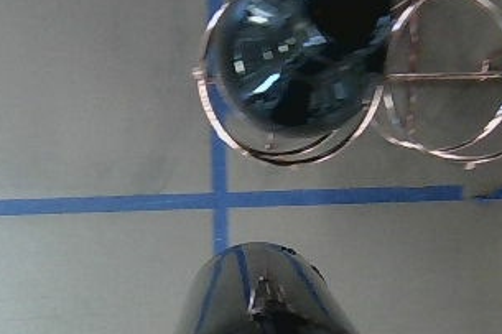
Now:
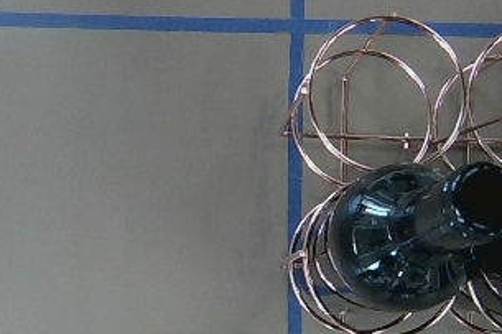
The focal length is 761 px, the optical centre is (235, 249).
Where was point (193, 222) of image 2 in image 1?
[99, 35]
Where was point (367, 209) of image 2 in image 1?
[253, 17]
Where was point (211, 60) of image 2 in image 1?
out of view
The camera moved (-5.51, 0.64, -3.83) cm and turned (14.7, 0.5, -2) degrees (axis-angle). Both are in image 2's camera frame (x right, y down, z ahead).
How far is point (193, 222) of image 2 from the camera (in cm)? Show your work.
In image 1: (99, 35)
Lens distortion: small
With the camera's turn undone = (99, 35) rotated by (-14.7, -0.5, 2) degrees = (101, 231)
Disparity in x = 101 − 193 = -92 px
Pixels from centre = 101 − 235 = -134 px
Depth = (focal length × move right − pixels from centre × move ahead) / disparity = (761 × (-5.51) − (-134) × (-3.83)) / (-92) = (-4193.11 − 513.22) / (-92) = -4706.33 / (-92) = 51.2 cm
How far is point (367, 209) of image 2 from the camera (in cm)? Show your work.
In image 1: (253, 17)
Lens distortion: small
With the camera's turn undone = (253, 17) rotated by (-14.7, -0.5, 2) degrees = (250, 220)
Disparity in x = 250 − 367 = -117 px
Pixels from centre = 250 − 235 = 15 px
Depth = (focal length × move right − pixels from centre × move ahead) / disparity = (761 × (-5.51) − 15 × (-3.83)) / (-117) = (-4193.11 − (-57.45)) / (-117) = -4135.66 / (-117) = 35.3 cm
